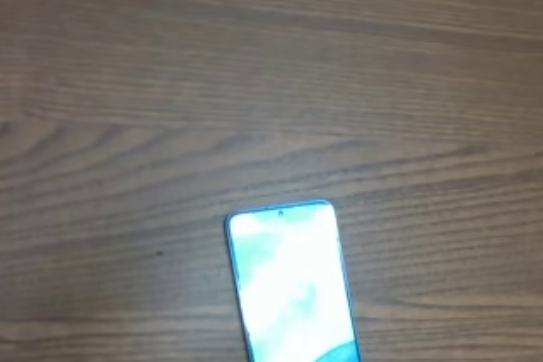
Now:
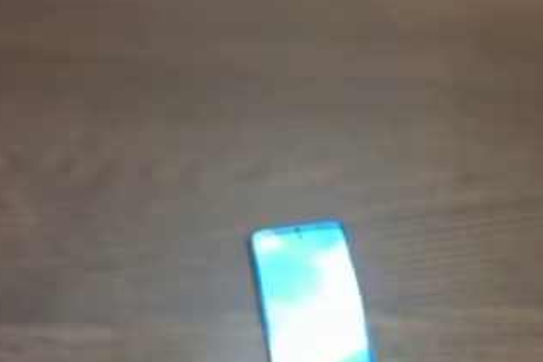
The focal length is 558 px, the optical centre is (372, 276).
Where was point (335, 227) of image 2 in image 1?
[323, 209]
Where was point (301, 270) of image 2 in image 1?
[283, 259]
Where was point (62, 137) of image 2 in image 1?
[0, 97]
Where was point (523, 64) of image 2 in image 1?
[540, 11]
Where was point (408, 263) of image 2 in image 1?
[401, 246]
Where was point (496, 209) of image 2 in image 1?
[499, 184]
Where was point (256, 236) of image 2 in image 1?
[234, 220]
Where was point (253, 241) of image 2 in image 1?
[230, 226]
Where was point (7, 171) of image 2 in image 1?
out of view
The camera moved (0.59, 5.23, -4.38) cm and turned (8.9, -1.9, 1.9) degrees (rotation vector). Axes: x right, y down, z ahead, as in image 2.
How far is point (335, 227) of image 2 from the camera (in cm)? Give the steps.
Same point in image 1: (323, 209)
Lens distortion: small
With the camera's turn undone = (323, 209) rotated by (-8.9, 1.9, -1.9) degrees = (341, 297)
Parallax in y = 297 - 227 = 70 px
Pixels from centre = 297 - 276 = 21 px
Depth = (focal length × move down - pixels from centre × move ahead) / parallax = (558 × 5.23 - 21 × (-4.38)) / 70 = (2918.34 - (-91.98)) / 70 = 3010.32 / 70 = 43.0 cm
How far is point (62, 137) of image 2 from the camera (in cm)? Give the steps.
Same point in image 1: (0, 97)
Lens distortion: small
With the camera's turn undone = (0, 97) rotated by (-8.9, 1.9, -1.9) degrees = (34, 203)
Parallax in y = 203 - 137 = 66 px
Pixels from centre = 203 - 276 = -73 px
Depth = (focal length × move down - pixels from centre × move ahead) / parallax = (558 × 5.23 - (-73) × (-4.38)) / 66 = (2918.34 - 319.74) / 66 = 2598.6 / 66 = 39.4 cm
